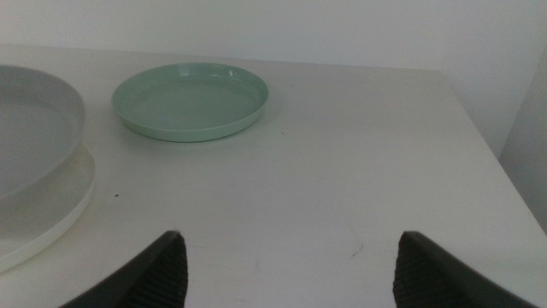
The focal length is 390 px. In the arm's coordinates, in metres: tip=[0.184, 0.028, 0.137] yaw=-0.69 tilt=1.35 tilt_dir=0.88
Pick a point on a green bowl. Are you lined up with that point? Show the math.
Green bowl: at (190, 101)
Going straight down, the gripper lands: below the picture
Error right in the picture ≈ -0.112 m
Error up in the picture ≈ 0.361 m
Picture right, in the arm's axes = (cos(yaw), sin(yaw)) = (cos(-0.69), sin(-0.69)) = (0.771, -0.637)
Picture up, in the arm's axes = (-sin(yaw), cos(yaw)) = (0.637, 0.771)
Move = error right × picture right + error up × picture up = -0.112 × (0.771, -0.637) + 0.361 × (0.637, 0.771) = (0.144, 0.350) m
New position = tip + move = (0.184, 0.028) + (0.144, 0.350) = (0.328, 0.378) m
Distance to move = √(0.144² + 0.350²) = 0.378 m
Lined up (within 0.02 m)? 0.378 ≥ 0.02, so no
